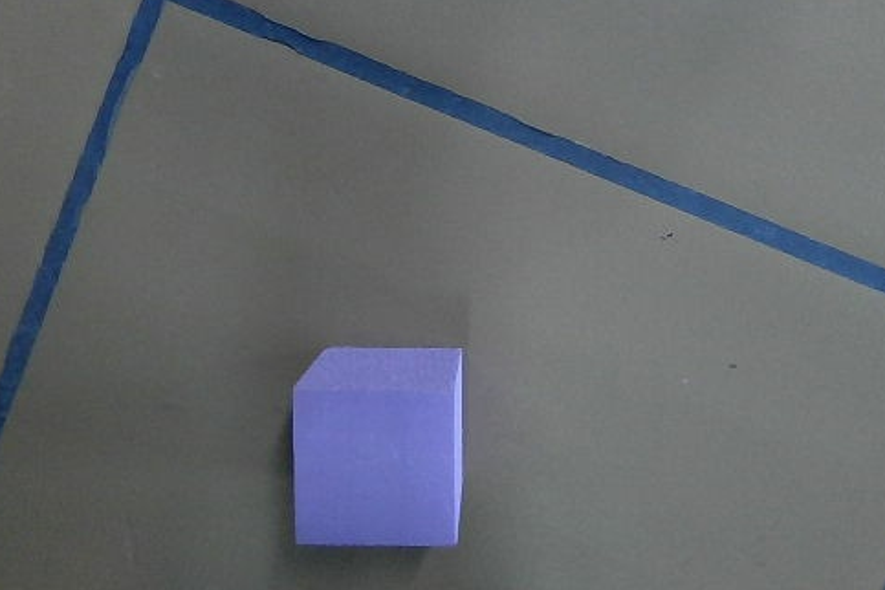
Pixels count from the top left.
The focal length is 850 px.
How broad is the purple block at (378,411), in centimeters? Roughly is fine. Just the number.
6

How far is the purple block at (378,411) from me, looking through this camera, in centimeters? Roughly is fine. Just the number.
31

